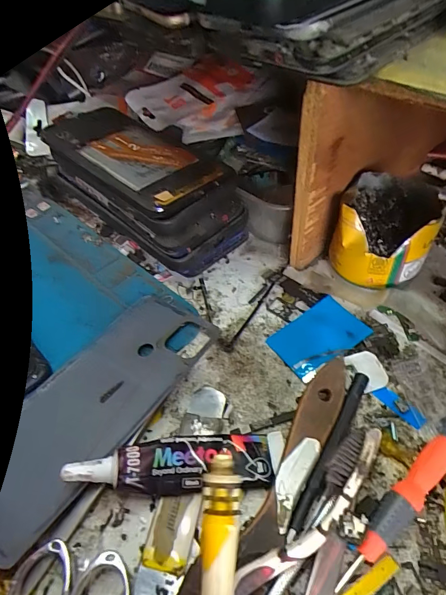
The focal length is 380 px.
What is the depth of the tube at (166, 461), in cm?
19.0
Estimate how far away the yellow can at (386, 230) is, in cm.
26.8
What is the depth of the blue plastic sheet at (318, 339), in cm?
24.9
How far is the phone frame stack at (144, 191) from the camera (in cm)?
32.2
